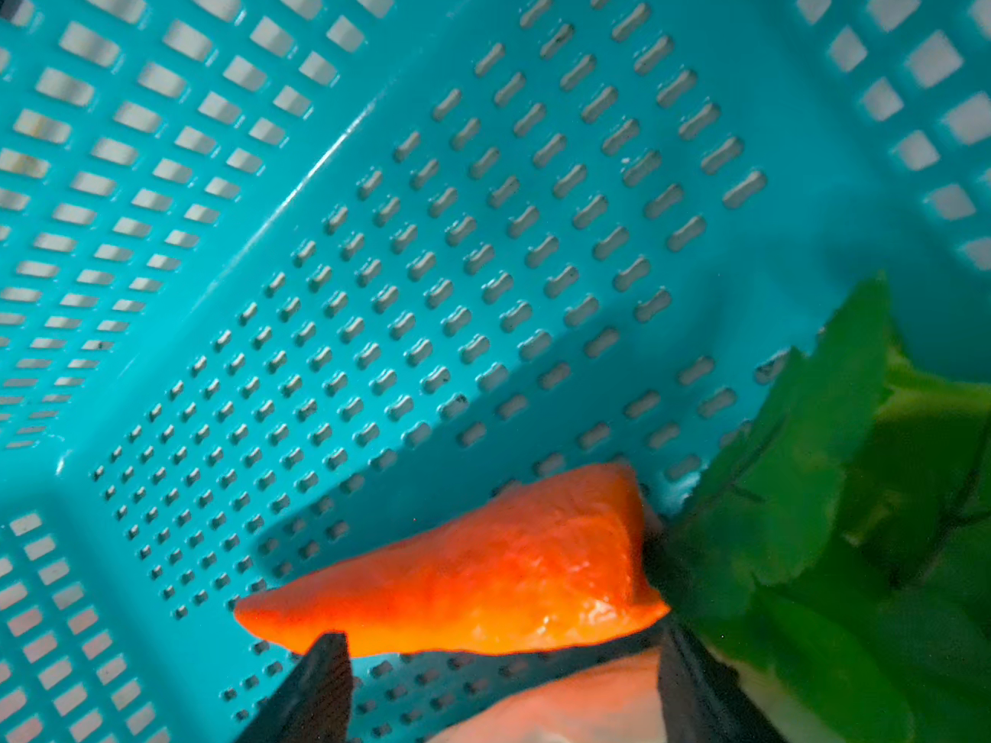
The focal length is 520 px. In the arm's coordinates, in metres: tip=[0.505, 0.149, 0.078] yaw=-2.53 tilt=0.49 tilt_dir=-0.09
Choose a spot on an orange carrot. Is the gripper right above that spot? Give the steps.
Orange carrot: at (523, 577)
Going straight down, the gripper lands at: (525, 598)
Offset right in the image: about -0.001 m
Offset up in the image: about 0.004 m
Image right, in the arm's axes = (cos(yaw), sin(yaw)) = (cos(-2.53), sin(-2.53)) = (-0.819, -0.574)
Image up, in the arm's axes = (-sin(yaw), cos(yaw)) = (0.574, -0.819)
Move = offset right * image right + offset up * image up = -0.001 * (-0.819, -0.574) + 0.004 * (0.574, -0.819) = (0.003, -0.003) m
New position = tip + move = (0.505, 0.149) + (0.003, -0.003) = (0.508, 0.146) m
Distance to move = sqrt(0.003^2 + (-0.003)^2) = 0.004 m
Lined up (within 0.02 m)? 0.004 < 0.02, so yes
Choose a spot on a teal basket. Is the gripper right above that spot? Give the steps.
Teal basket: at (283, 211)
Going straight down, the gripper lands at: (525, 598)
Offset right in the image: about -0.091 m
Offset up in the image: about 0.083 m
Image right, in the arm's axes = (cos(yaw), sin(yaw)) = (cos(-2.53), sin(-2.53)) = (-0.819, -0.574)
Image up, in the arm's axes = (-sin(yaw), cos(yaw)) = (0.574, -0.819)
Move = offset right * image right + offset up * image up = -0.091 * (-0.819, -0.574) + 0.083 * (0.574, -0.819) = (0.122, -0.016) m
New position = tip + move = (0.505, 0.149) + (0.122, -0.016) = (0.627, 0.133) m
Distance to move = sqrt(0.122^2 + (-0.016)^2) = 0.123 m
Lined up (within 0.02 m)? 0.123 >= 0.02, so no
